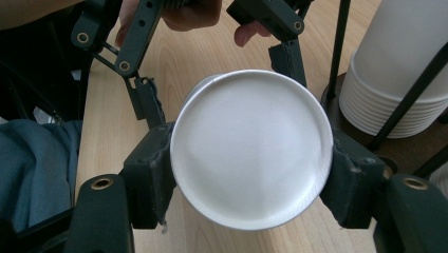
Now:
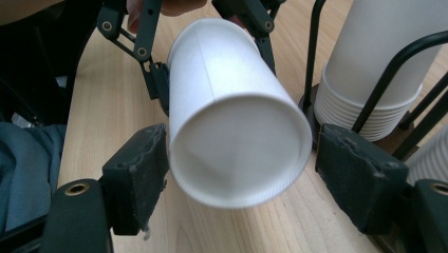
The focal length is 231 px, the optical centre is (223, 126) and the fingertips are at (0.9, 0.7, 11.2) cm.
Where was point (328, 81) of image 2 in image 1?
[356, 70]
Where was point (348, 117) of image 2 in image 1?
[378, 111]
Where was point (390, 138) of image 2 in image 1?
[427, 133]
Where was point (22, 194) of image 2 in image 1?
[43, 194]
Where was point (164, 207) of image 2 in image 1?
[181, 206]
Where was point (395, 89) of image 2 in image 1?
[441, 79]
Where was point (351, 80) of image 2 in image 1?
[385, 70]
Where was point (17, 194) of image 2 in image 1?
[38, 194]
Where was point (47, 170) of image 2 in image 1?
[65, 168]
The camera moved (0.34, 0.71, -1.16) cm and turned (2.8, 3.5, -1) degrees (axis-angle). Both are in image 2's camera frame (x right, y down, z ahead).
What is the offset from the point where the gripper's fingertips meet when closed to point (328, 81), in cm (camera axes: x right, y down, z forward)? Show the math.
In image 1: (356, 70)
Lens distortion: small
Without the rotation = (356, 70) rotated by (-2.8, -3.5, 1) degrees = (337, 86)
Shift in x = 337 - 328 = 9 px, too small to triangulate
Depth ~ 19.8 cm
Right of the camera = (x - centre x) * depth / focal length = (328 - 223) * 19.8 / 231 = 9.0 cm
Down from the camera = (y - centre y) * depth / focal length = (81 - 126) * 19.8 / 231 = -3.9 cm
From the fingertips = (right, down, depth) - fingertips = (9.0, -3.9, 19.8) - (0.9, 0.7, 11.2) = (8.1, -4.6, 8.6) cm
Between the fingers? no
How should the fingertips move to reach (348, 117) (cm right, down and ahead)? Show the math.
In image 1: (378, 111)
Lens distortion: small, but the parallax is too slight for a reliable depth
Depth ~ 19.4 cm
Right of the camera = (x - centre x) * depth / focal length = (348 - 223) * 19.4 / 231 = 10.5 cm
Down from the camera = (y - centre y) * depth / focal length = (117 - 126) * 19.4 / 231 = -0.8 cm
From the fingertips = (right, down, depth) - fingertips = (10.5, -0.8, 19.4) - (0.9, 0.7, 11.2) = (9.6, -1.5, 8.2) cm
Between the fingers? no
